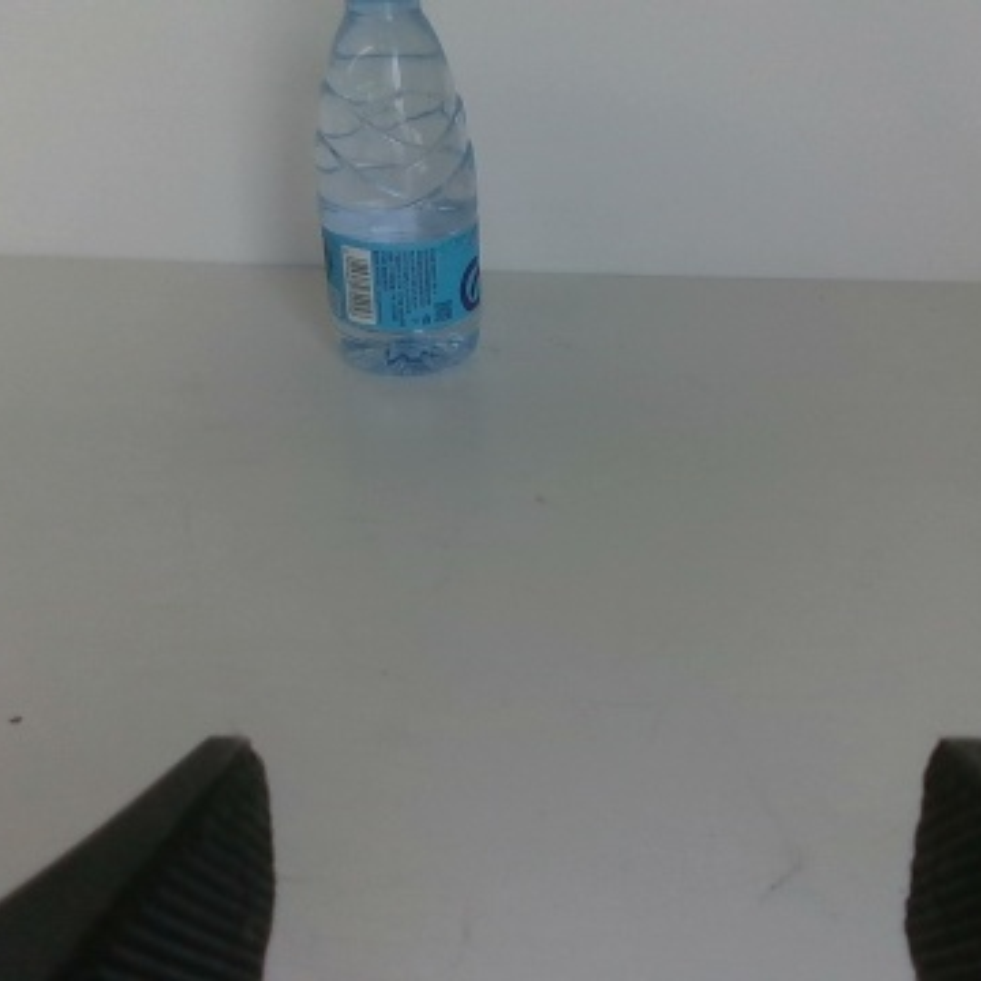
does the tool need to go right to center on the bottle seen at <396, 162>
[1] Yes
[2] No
[2] No
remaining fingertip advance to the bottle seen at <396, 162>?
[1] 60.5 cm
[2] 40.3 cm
[2] 40.3 cm
